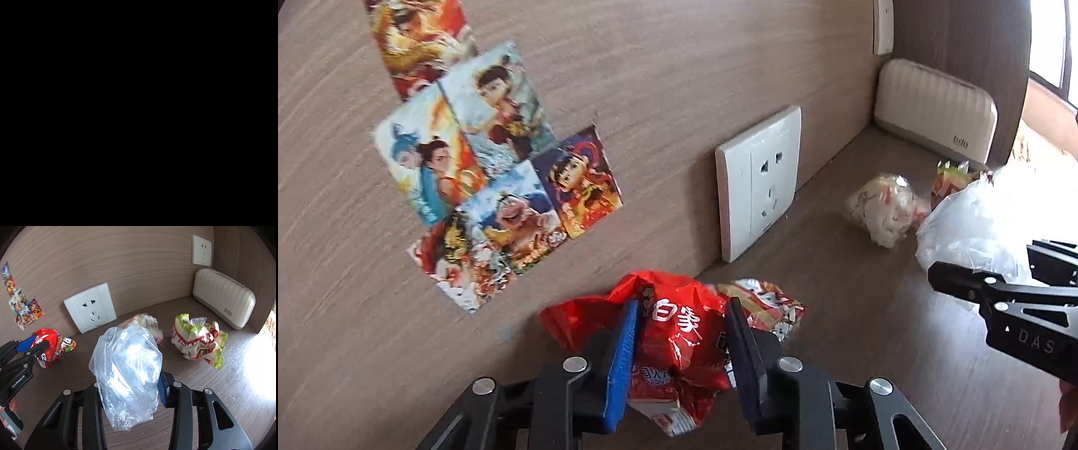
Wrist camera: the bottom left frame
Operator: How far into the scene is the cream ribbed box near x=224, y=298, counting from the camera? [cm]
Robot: About 16.0cm
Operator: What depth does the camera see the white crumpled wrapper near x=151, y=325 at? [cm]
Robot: About 15.0cm
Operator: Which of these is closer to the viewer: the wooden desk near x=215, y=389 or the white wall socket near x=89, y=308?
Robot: The wooden desk
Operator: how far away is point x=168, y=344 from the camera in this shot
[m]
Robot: About 0.168m
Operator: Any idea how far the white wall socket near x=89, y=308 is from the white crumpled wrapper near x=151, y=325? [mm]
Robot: About 119mm
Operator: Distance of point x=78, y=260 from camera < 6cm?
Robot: No
